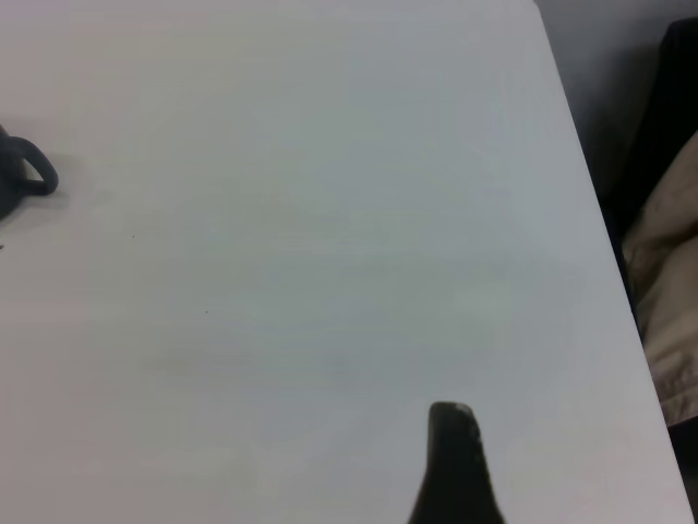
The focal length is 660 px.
Q: Estimate, in the real 3D scene, the distance from pixel <46, 137> to pixel <103, 72>. A rough figure will do. Reply in plain English.
A: Roughly 9 centimetres.
Q: Camera-to-pixel <219, 104> range? A rough figure will do. Reply in plain English.
A: 64 centimetres.
Q: Which is nearer to the camera, would you say: pixel <365, 379> or pixel <46, 137>? Reply in plain English.
A: Pixel <365, 379> is nearer.
Q: Please determine how far apart pixel <132, 93> and pixel <147, 143> are. A rough figure will do. Reply in plain English.
A: ~7 centimetres
Q: Estimate the camera's range to pixel <147, 143>. A rough figure will do. Reply in plain English.
A: I'd say 61 centimetres.
Q: Check which of pixel <103, 72> and pixel <197, 450> is farther from the camera. Reply in plain English.
A: Pixel <103, 72> is the more distant one.
